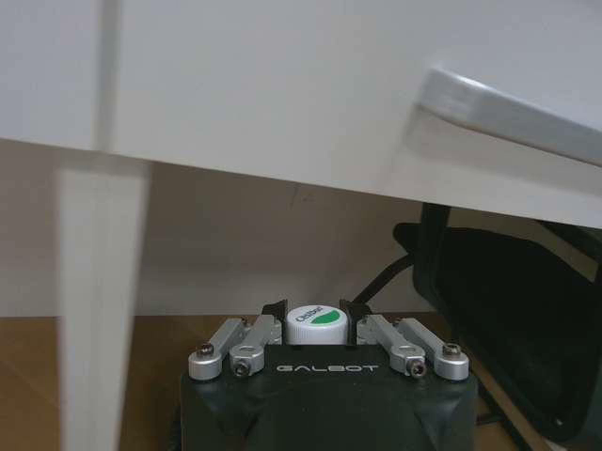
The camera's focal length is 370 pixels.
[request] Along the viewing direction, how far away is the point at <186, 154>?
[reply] 0.174 m.
